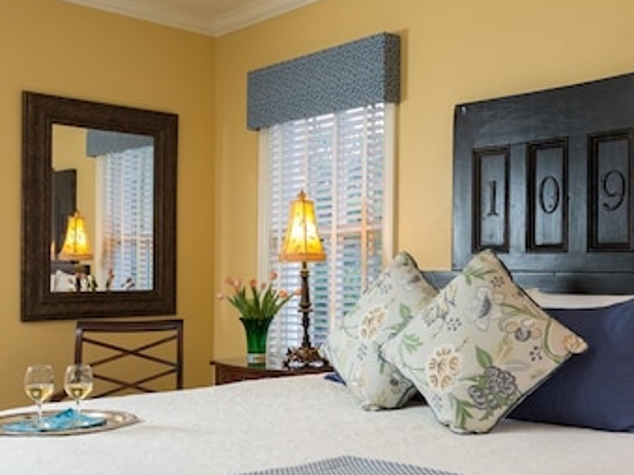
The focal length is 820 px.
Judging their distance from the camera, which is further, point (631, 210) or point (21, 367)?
point (21, 367)

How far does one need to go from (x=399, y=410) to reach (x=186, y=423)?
69 centimetres

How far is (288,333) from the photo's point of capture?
15.6ft

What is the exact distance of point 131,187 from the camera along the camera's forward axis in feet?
16.4

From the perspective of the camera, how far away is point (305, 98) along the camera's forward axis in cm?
455

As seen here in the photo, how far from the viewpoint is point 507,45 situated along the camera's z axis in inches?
141

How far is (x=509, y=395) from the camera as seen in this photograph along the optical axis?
225 centimetres

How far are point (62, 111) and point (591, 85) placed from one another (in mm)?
2940

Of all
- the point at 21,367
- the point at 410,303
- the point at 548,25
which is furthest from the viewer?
the point at 21,367

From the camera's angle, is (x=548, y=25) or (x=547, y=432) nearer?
(x=547, y=432)

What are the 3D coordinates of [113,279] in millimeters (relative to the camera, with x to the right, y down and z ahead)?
(-1186, 250, 4930)

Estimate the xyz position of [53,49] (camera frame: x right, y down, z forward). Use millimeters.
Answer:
(-1451, -1037, 4746)

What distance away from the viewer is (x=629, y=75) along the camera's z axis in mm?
3042

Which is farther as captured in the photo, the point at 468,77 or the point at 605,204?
the point at 468,77

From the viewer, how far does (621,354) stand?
7.56 feet

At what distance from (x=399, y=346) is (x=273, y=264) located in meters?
2.39

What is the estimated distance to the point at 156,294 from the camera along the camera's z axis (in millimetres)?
5092

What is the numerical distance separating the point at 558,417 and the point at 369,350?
2.27 feet

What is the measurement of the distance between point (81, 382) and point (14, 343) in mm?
2311

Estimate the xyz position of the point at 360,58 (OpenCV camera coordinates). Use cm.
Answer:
(22, -90, 419)

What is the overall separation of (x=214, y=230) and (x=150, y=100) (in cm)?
90

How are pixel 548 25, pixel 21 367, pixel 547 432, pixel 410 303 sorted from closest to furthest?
1. pixel 547 432
2. pixel 410 303
3. pixel 548 25
4. pixel 21 367

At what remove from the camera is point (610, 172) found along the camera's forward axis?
10.1 feet
